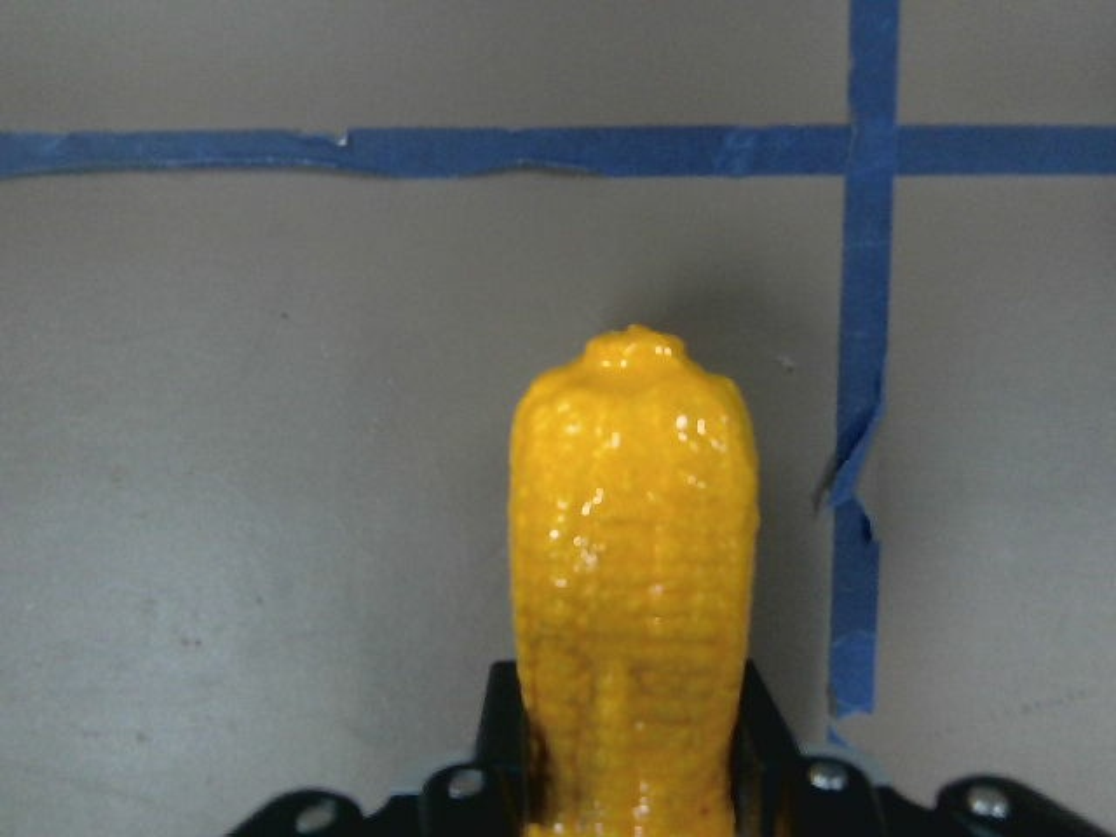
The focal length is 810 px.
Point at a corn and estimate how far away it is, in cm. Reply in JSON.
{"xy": [632, 558], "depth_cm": 12.8}
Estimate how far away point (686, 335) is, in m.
0.16
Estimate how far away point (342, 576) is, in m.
0.17
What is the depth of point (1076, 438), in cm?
16.6
